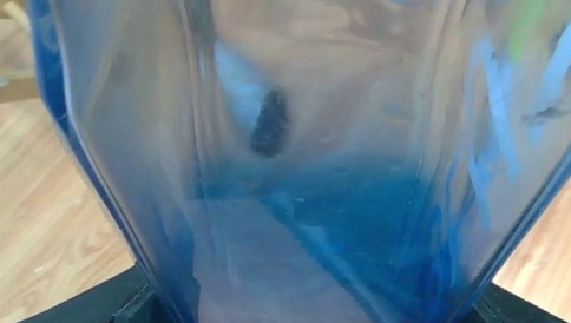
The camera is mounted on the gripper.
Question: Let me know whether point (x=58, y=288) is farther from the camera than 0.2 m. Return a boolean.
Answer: true

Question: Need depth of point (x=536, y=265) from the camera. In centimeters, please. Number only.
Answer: 41.6

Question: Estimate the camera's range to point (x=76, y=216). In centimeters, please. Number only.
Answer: 45.5

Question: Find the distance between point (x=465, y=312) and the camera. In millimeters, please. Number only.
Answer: 94

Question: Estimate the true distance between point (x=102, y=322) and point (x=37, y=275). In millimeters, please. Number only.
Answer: 404

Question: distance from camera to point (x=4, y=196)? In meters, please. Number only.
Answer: 0.465

